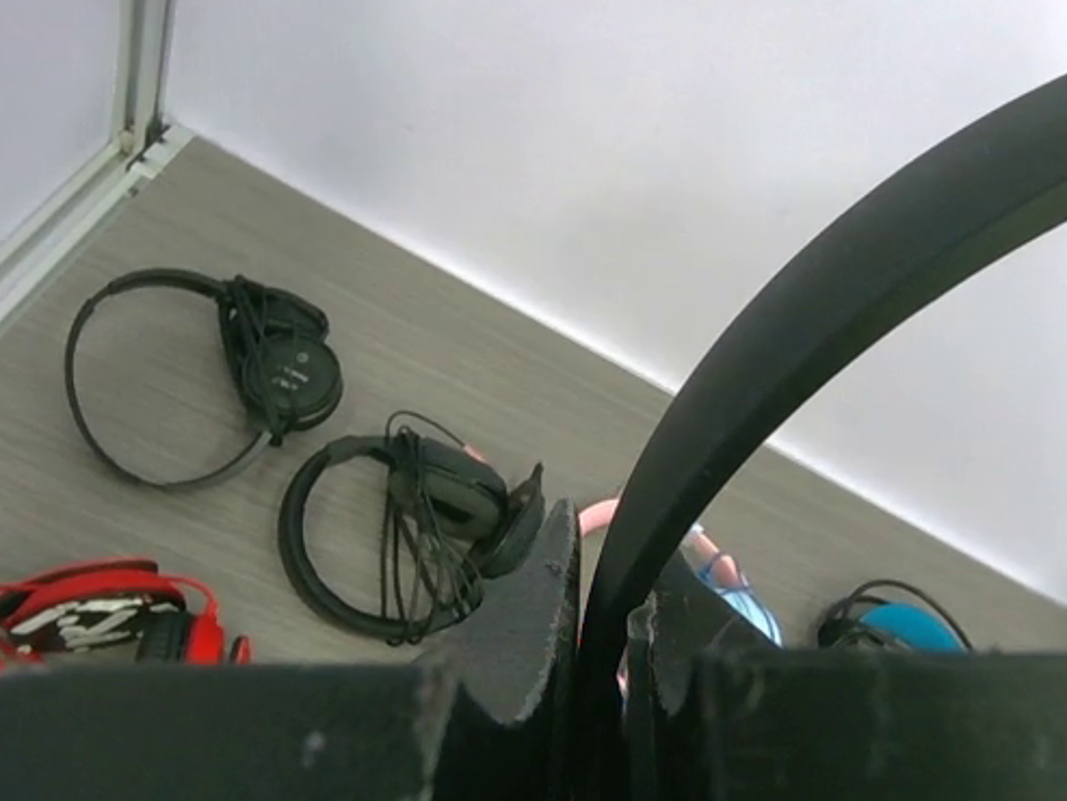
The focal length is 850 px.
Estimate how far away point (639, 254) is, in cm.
76.0
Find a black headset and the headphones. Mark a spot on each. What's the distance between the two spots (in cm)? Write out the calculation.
Black headset: pixel (466, 529), depth ~ 63.9 cm
Headphones: pixel (81, 607), depth ~ 44.9 cm
Offset in the image plane ~ 17.2 cm
Depth offset = 63.9 - 44.9 = 19.0 cm
Total distance = sqrt(offset in the image plane**2 + depth offset**2) = sqrt(17.2**2 + 19.0**2) = 25.6 cm
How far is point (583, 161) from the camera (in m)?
0.701
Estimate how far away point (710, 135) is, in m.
0.662
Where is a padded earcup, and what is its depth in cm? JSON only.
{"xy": [163, 639], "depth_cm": 45.8}
